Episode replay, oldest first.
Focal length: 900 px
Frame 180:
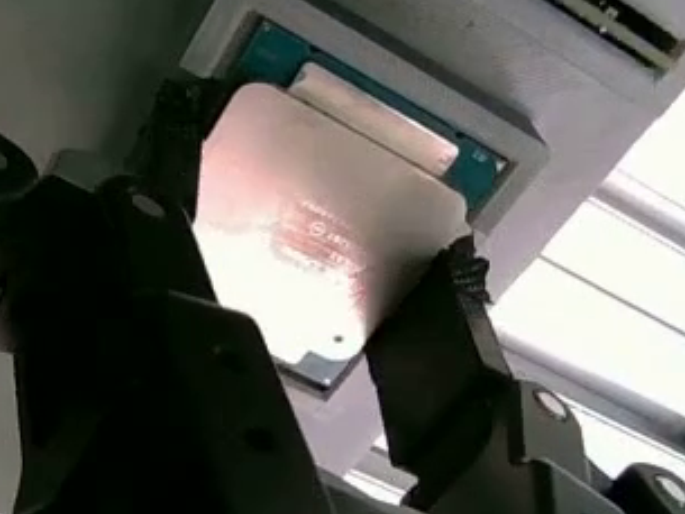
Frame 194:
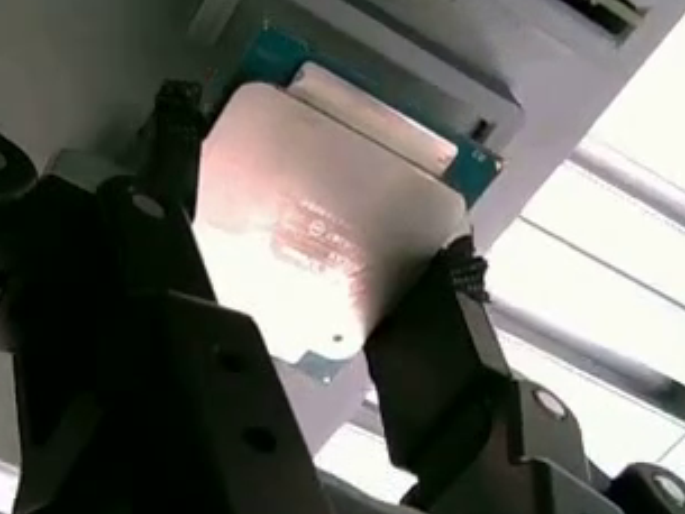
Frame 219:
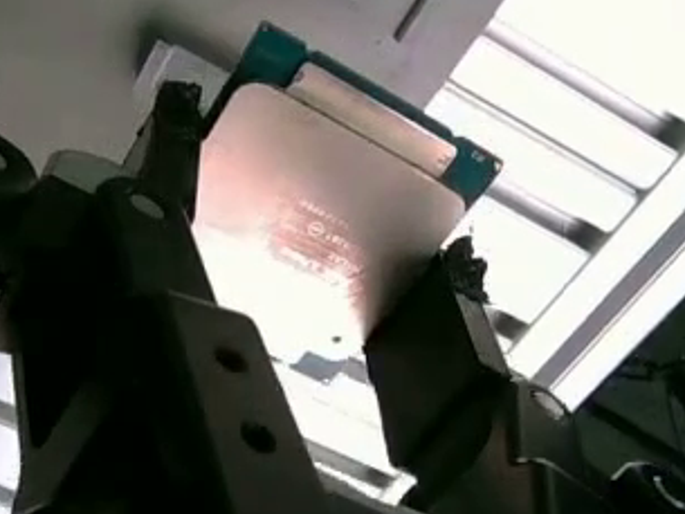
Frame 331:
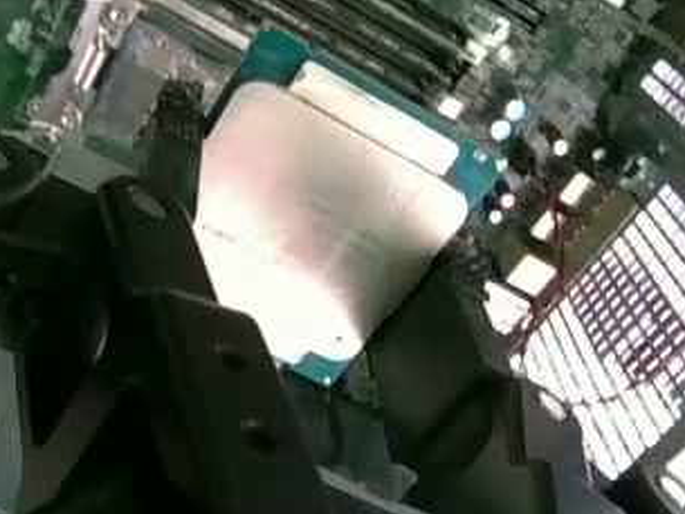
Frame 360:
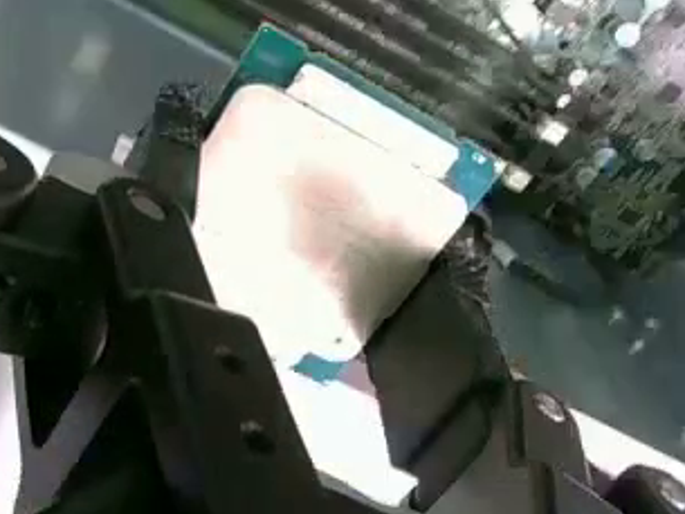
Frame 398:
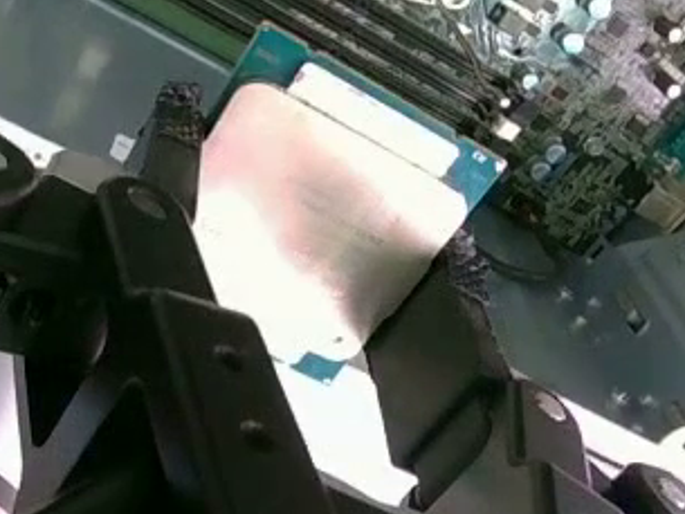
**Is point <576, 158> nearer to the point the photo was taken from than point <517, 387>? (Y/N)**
N.

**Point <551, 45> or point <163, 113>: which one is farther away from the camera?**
point <551, 45>

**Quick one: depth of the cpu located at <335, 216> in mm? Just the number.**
144

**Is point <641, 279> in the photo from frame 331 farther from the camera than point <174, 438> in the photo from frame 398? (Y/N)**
Y.

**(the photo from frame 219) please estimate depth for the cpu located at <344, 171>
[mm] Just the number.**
145

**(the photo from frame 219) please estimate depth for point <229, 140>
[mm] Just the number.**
139

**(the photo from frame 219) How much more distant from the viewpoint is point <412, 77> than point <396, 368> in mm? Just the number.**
101

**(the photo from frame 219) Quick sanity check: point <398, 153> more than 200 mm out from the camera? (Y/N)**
N.

